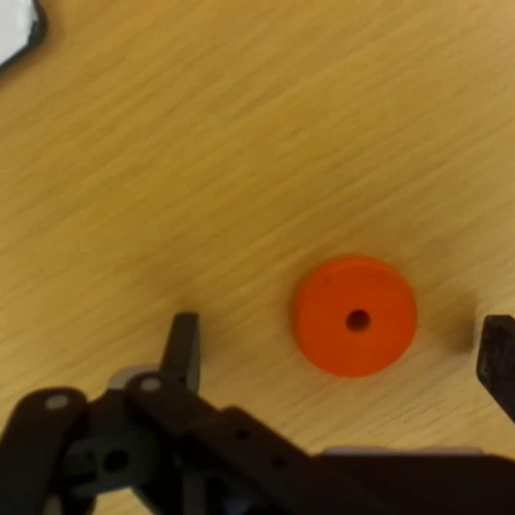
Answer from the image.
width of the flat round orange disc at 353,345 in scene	3.5 cm
